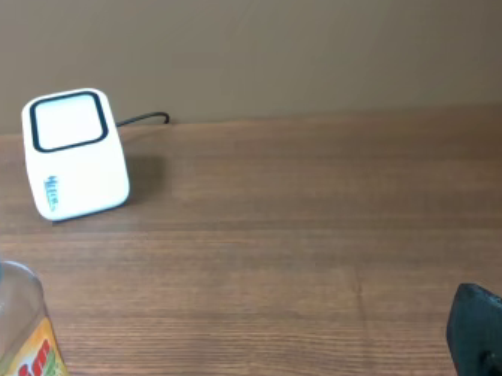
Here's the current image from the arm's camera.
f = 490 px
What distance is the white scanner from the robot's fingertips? The fingertips are 378 millimeters from the white scanner.
